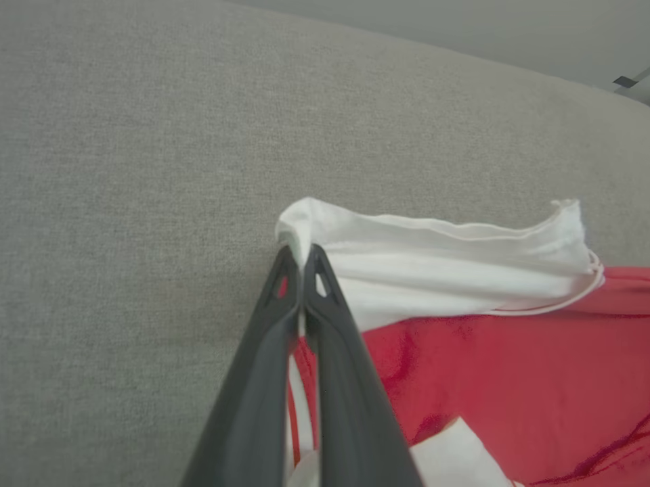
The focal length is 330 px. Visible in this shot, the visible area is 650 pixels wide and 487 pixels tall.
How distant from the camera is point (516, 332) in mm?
244

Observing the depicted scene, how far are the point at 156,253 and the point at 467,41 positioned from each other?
0.674 m

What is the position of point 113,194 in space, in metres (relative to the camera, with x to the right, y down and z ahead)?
(-0.121, -0.028, 0.175)

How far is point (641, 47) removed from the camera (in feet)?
2.218

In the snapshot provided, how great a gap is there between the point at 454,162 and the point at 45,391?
309 millimetres

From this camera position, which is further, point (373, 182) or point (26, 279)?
point (373, 182)

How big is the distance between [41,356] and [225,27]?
271 millimetres

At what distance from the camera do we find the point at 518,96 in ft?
1.247

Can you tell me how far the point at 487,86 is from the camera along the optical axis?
0.365 meters

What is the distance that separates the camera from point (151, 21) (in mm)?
237

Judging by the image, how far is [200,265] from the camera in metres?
0.179

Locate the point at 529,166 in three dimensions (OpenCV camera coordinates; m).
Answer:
(0.189, -0.072, 0.321)

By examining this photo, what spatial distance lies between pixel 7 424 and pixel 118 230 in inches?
3.95

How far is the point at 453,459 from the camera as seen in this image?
175mm

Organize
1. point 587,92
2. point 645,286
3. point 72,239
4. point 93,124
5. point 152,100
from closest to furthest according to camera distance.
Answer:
point 72,239 < point 93,124 < point 152,100 < point 645,286 < point 587,92

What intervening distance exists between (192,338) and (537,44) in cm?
78.9

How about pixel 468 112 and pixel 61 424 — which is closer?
pixel 61 424

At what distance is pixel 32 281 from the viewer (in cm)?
14.7

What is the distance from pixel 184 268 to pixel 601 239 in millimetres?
359

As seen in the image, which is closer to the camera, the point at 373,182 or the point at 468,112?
the point at 373,182

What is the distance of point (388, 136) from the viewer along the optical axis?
26.8 centimetres

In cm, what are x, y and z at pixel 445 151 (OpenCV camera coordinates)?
(10.0, -7.8, 28.6)

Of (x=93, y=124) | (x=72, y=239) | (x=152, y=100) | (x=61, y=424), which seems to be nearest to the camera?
(x=61, y=424)
